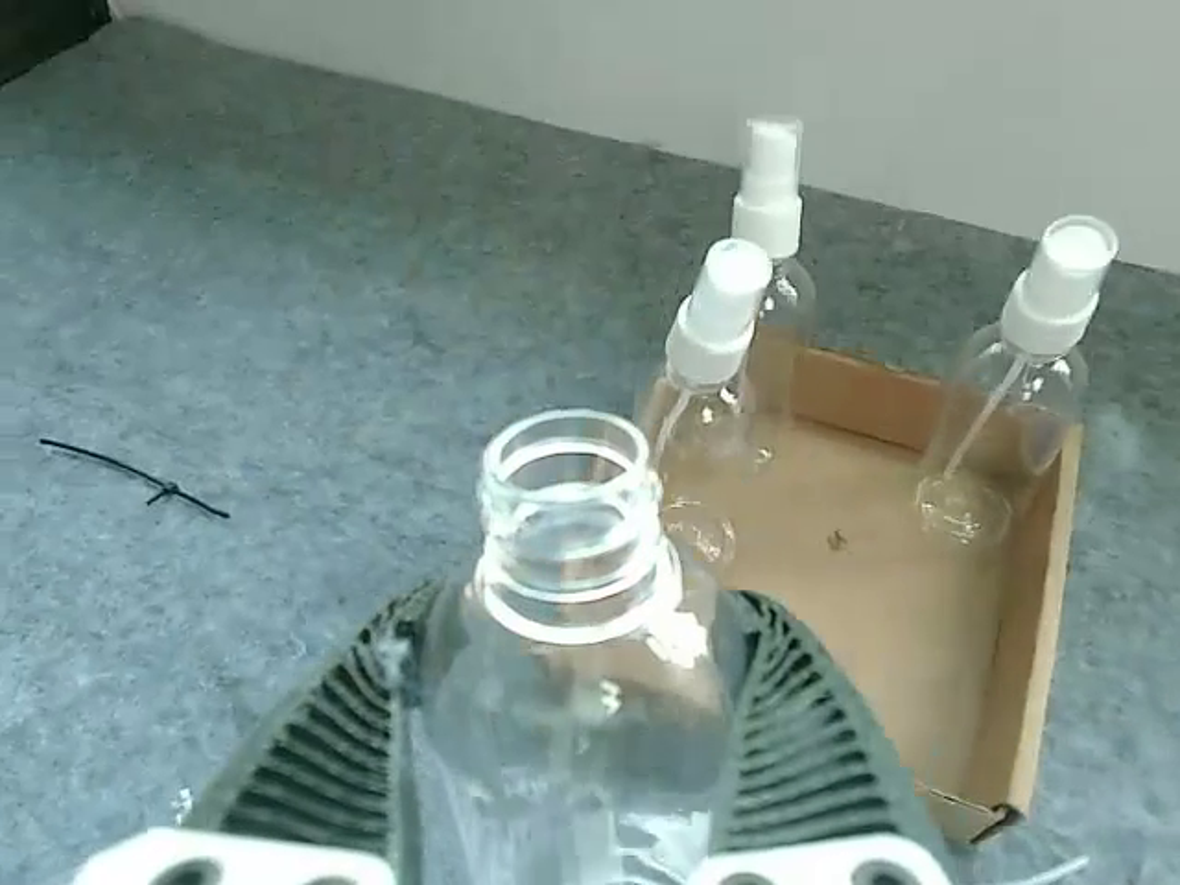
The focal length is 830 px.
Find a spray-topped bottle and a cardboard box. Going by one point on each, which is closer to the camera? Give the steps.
Spray-topped bottle: at (767, 203), depth ≈ 26.1 cm
Cardboard box: at (941, 627), depth ≈ 30.1 cm
Depths: 26.1 < 30.1
Closer: spray-topped bottle
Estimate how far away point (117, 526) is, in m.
0.352
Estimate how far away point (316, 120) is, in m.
0.536
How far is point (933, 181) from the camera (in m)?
0.436
